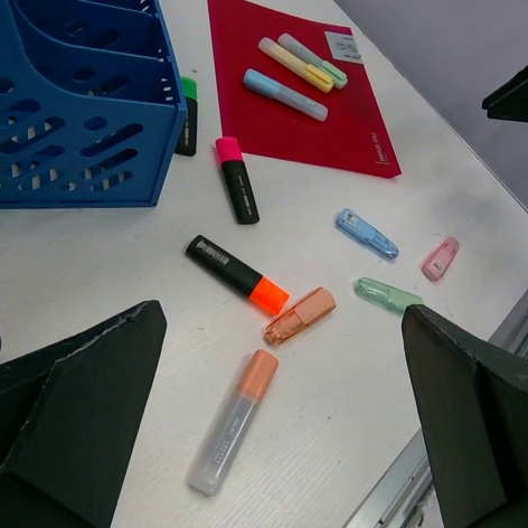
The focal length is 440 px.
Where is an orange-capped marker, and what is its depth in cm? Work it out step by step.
Position in the image: (219, 450)
Edge pixels: (200, 490), (268, 354)
Size in pixels = √((268 - 200)² + (490 - 354)²) = 152 px
Real size ≈ 11.5 cm
Depth = focal length · real size / size in pixels = 440 · 11.5 / 152 = 33.3 cm
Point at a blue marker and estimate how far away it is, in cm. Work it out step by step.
Position in the image: (348, 220)
Edge pixels: (339, 215), (395, 256)
Size in pixels = √((395 - 339)² + (256 - 215)²) = 69 px
Real size ≈ 8.3 cm
Depth = focal length · real size / size in pixels = 440 · 8.3 / 69 = 52.9 cm
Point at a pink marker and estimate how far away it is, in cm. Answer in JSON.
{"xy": [435, 264], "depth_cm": 54.3}
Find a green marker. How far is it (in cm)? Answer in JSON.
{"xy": [393, 299], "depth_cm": 48.2}
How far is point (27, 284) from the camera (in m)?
0.338
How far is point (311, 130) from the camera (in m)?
0.580
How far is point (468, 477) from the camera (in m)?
0.093
